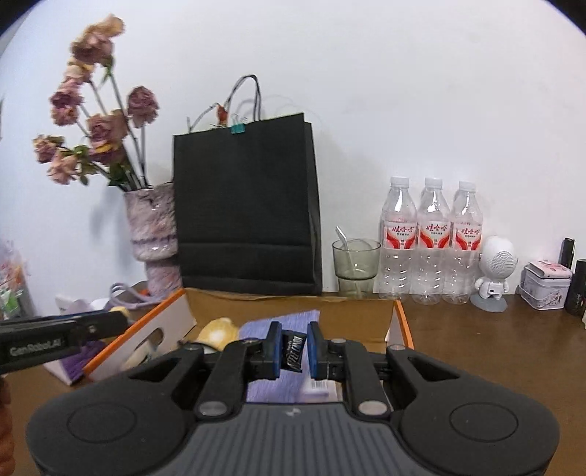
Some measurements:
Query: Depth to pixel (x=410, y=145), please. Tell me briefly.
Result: In camera coordinates, pixel (x=410, y=145) has a depth of 42.5 centimeters.
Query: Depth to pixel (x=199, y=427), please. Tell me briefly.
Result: In camera coordinates, pixel (x=199, y=427) has a depth of 4.7 centimeters.
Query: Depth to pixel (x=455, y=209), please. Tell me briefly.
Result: In camera coordinates, pixel (x=455, y=209) has a depth of 41.1 centimeters.
